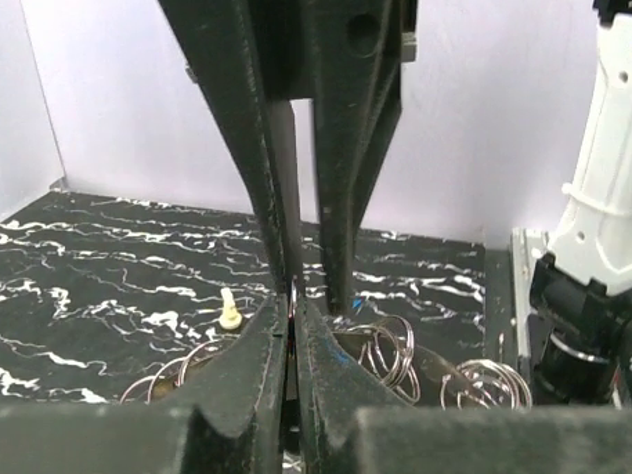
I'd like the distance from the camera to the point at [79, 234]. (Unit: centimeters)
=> That's 77.2 cm.
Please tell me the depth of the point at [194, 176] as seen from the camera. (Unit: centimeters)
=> 86.2 cm.
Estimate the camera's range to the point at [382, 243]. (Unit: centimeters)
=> I'd say 75.1 cm.
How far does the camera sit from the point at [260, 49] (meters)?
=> The point at [260, 49] sits about 0.135 m away.
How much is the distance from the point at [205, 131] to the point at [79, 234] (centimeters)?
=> It comes to 23.8 cm.
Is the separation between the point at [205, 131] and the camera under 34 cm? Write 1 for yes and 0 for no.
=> 0
